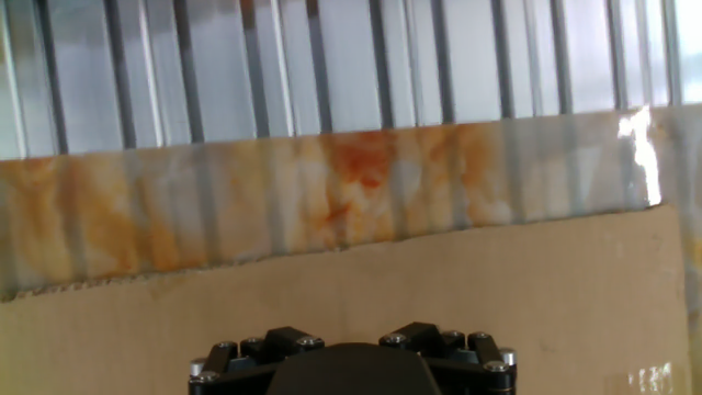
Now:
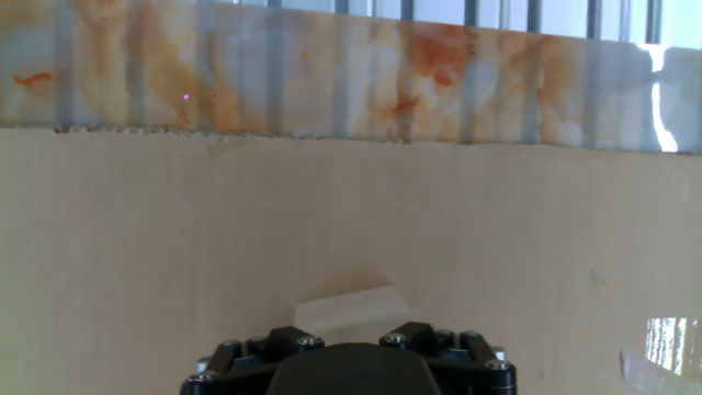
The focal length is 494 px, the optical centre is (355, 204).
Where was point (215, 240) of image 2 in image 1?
[173, 376]
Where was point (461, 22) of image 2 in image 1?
[378, 126]
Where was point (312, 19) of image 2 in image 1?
[235, 148]
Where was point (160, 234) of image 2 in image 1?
[119, 379]
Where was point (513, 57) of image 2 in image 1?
[433, 150]
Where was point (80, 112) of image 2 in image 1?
[25, 275]
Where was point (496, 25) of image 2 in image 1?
[412, 124]
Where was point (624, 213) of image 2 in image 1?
[565, 279]
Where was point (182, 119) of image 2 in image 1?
[123, 265]
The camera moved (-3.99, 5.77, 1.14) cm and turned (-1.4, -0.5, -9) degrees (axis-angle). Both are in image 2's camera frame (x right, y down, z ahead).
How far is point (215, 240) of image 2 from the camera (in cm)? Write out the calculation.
Match in image 1: (173, 376)
Lens distortion: small
Corrected for the turn = (173, 376) rotated by (1.4, 0.5, 9) degrees = (156, 332)
Parallax in y = 332 − 240 = 92 px
Pixels from centre = 332 − 204 = 128 px
Depth = (focal length × move down − pixels from centre × move ahead) ÷ parallax = (494 × 5.77 − 128 × 1.14) ÷ 92 = (2850.38 − 145.92) ÷ 92 = 2704.46 ÷ 92 = 29.4 cm
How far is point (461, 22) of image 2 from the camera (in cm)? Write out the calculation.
Match in image 1: (378, 126)
Lens distortion: small
Corrected for the turn = (378, 126) rotated by (1.4, 0.5, 9) degrees = (395, 119)
Parallax in y = 119 − 22 = 97 px
Pixels from centre = 119 − 204 = -85 px
Depth = (focal length × move down − pixels from centre × move ahead) ÷ parallax = (494 × 5.77 − (-85) × 1.14) ÷ 97 = (2850.38 − (-96.9)) ÷ 97 = 2947.28 ÷ 97 = 30.4 cm
